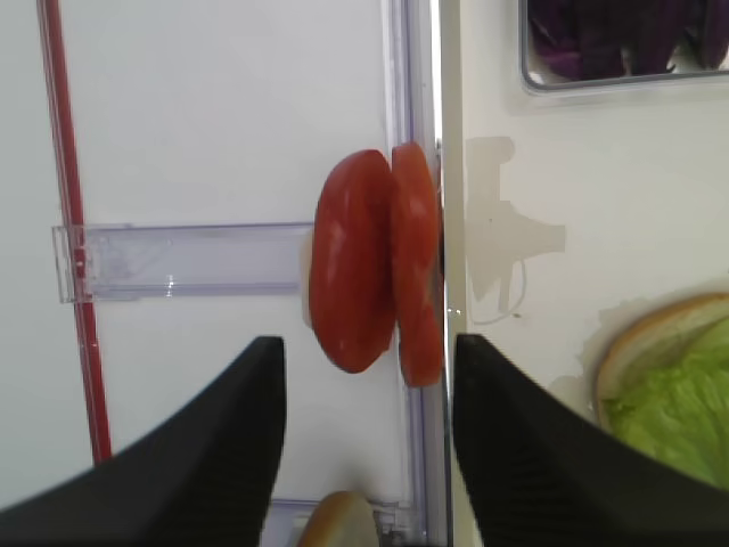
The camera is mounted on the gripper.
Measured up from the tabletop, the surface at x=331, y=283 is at 6.6 cm.
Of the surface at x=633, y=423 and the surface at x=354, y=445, the surface at x=633, y=423 is higher.
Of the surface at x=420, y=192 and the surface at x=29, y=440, the surface at x=29, y=440 is lower.
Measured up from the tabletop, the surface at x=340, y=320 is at 6.4 cm.
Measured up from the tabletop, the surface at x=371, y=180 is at 4.7 cm.
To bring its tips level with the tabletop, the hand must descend 13.5 cm.
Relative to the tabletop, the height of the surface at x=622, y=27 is 2.8 cm.
